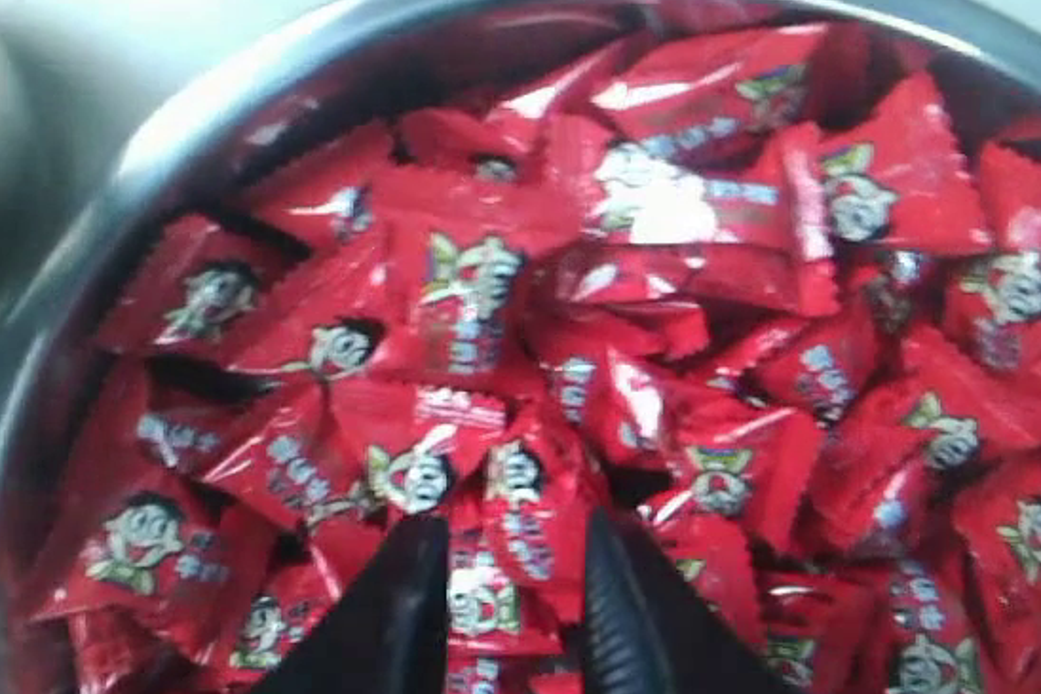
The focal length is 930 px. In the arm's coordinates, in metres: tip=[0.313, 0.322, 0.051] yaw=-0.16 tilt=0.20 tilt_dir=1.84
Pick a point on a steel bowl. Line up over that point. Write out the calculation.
Steel bowl: pixel (462, 21)
Where the gripper would land: (533, 483)
Offset right in the image ≈ -0.012 m
Offset up in the image ≈ 0.072 m
Image right, in the arm's axes = (cos(yaw), sin(yaw)) = (cos(-0.16), sin(-0.16)) = (0.987, -0.159)
Image up, in the arm's axes = (-sin(yaw), cos(yaw)) = (0.159, 0.987)
Move = offset right · image right + offset up · image up = -0.012 · (0.987, -0.159) + 0.072 · (0.159, 0.987) = (0.000, 0.073) m
Target = tip + move = (0.313, 0.322) + (0.000, 0.073) = (0.313, 0.395) m
Distance to move = √(0.000² + 0.073²) = 0.073 m
Already lined up (within 0.02 m)? 0.073 ≥ 0.02, so no
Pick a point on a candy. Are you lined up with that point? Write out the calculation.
Candy: pixel (206, 274)
Where the gripper would land: (533, 483)
Offset right in the image ≈ -0.055 m
Offset up in the image ≈ 0.033 m
Image right, in the arm's axes = (cos(yaw), sin(yaw)) = (cos(-0.16), sin(-0.16)) = (0.987, -0.159)
Image up, in the arm's axes = (-sin(yaw), cos(yaw)) = (0.159, 0.987)
Move = offset right · image right + offset up · image up = -0.055 · (0.987, -0.159) + 0.033 · (0.159, 0.987) = (-0.049, 0.041) m
Target = tip + move = (0.313, 0.322) + (-0.049, 0.041) = (0.264, 0.363) m
Distance to move = √((-0.049)² + 0.041²) = 0.064 m
Lined up (within 0.02 m)? 0.064 ≥ 0.02, so no
